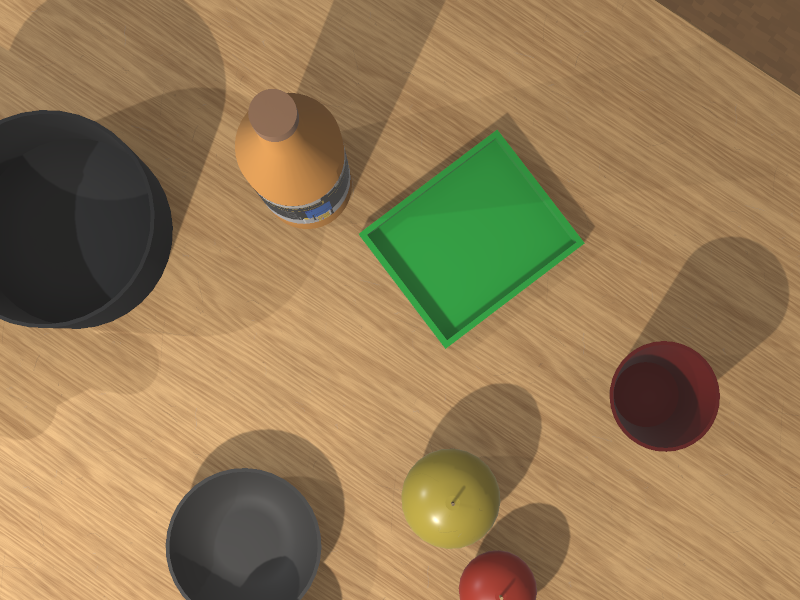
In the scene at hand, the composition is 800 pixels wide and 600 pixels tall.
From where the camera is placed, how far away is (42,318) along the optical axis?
1073 millimetres

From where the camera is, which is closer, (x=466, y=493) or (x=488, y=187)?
(x=466, y=493)

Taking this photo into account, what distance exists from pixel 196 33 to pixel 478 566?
0.506 meters

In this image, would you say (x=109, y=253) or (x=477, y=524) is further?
(x=109, y=253)

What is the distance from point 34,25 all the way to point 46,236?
0.183 m

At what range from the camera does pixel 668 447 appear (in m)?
0.994

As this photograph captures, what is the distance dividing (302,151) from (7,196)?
1.153 ft

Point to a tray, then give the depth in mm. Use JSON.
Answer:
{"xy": [471, 239], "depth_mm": 1078}

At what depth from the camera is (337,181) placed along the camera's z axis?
36.80 inches

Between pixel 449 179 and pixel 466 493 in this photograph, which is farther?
pixel 449 179

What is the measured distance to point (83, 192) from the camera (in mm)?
1079

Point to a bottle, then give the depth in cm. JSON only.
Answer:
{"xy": [294, 158], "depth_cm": 85.2}

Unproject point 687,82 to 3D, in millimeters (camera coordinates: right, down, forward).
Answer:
(246, -186, 1089)

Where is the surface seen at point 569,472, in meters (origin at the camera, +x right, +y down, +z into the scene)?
(0.142, 0.145, 1.070)

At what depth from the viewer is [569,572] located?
106.6cm

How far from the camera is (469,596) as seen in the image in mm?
1016

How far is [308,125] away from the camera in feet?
2.796

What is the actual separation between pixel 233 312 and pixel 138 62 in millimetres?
230

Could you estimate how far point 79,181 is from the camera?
1.080 m
